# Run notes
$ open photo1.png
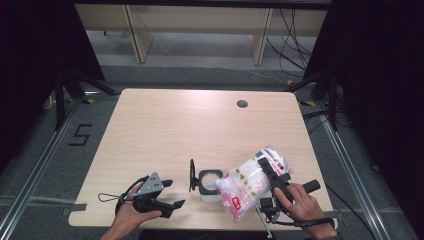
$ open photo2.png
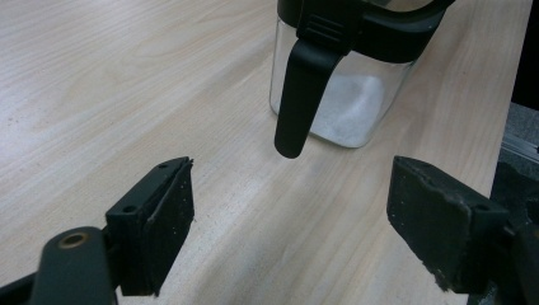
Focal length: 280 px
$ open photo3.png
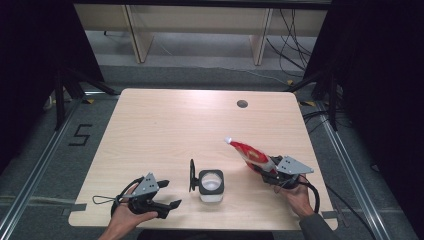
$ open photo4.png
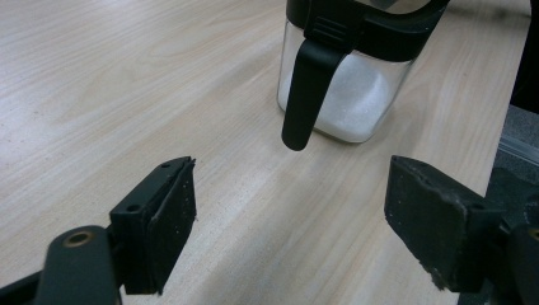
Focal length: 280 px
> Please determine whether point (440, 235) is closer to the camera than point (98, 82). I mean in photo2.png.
yes
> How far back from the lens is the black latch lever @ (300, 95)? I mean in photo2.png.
12.3 cm
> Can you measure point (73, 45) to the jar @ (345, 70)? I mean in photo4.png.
22.5 cm
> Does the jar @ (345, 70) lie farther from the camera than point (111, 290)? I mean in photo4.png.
yes
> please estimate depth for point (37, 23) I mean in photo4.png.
24.4 cm
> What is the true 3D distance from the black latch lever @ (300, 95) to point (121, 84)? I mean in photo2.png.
14.2 cm
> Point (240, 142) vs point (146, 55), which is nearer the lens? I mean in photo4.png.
point (240, 142)
